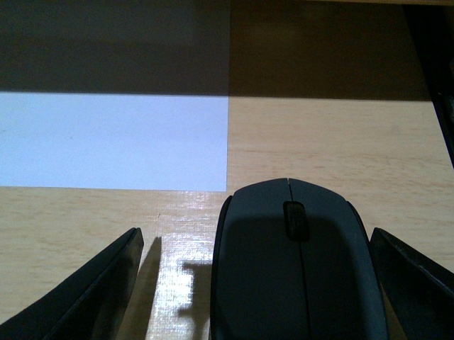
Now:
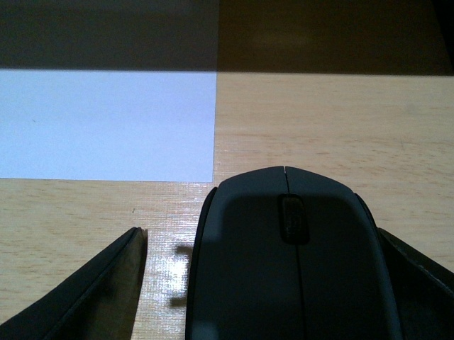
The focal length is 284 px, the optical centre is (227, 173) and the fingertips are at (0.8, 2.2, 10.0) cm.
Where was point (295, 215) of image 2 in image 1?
[298, 218]
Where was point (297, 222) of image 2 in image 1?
[300, 224]
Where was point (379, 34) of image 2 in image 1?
[367, 65]
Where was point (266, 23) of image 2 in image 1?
[270, 54]
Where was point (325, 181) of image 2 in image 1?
[322, 192]
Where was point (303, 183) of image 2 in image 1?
[304, 193]
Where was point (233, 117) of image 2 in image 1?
[243, 135]
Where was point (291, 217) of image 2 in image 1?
[294, 219]
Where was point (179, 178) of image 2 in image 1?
[197, 188]
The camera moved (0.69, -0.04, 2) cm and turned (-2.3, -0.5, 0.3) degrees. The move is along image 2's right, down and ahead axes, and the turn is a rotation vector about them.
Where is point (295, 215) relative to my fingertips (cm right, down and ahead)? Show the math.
Match in image 1: (298, 218)
Lens distortion: small
Corrected for the turn = (298, 218) rotated by (2.3, 0.5, -0.3) degrees = (300, 206)
Disparity in y = 206 - 215 = -9 px, too small to triangulate
Depth by eye ≈ 8.9 cm
Right of the camera = (x - centre x) · depth / focal length = (295 - 227) · 8.9 / 284 = 2.1 cm
Down from the camera = (y - centre y) · depth / focal length = (215 - 173) · 8.9 / 284 = 1.3 cm
Offset = (right, down, depth) - fingertips = (2.1, 1.3, 8.9) - (0.8, 2.2, 10.0) = (1.3, -0.9, -1.1) cm
Would closing now pinch that exact spot? maybe
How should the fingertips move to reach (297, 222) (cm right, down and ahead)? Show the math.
Match in image 1: (300, 224)
Lens distortion: small
Corrected for the turn = (300, 224) rotated by (2.3, 0.5, -0.3) degrees = (302, 212)
Disparity in y = 212 - 222 = -10 px
Pixels from centre = 212 - 173 = 39 px
Depth = (focal length · move down - pixels from centre · move ahead) / disparity = (284 · (-0.04) - 39 · 2) / (-10) = (-11.36 - 78) / (-10) = -89.36 / (-10) = 8.9 cm
Right of the camera = (x - centre x) · depth / focal length = (297 - 227) · 8.9 / 284 = 2.2 cm
Down from the camera = (y - centre y) · depth / focal length = (222 - 173) · 8.9 / 284 = 1.5 cm
Offset = (right, down, depth) - fingertips = (2.2, 1.5, 8.9) - (0.8, 2.2, 10.0) = (1.4, -0.7, -1.1) cm
Would closing now pinch that exact spot? maybe
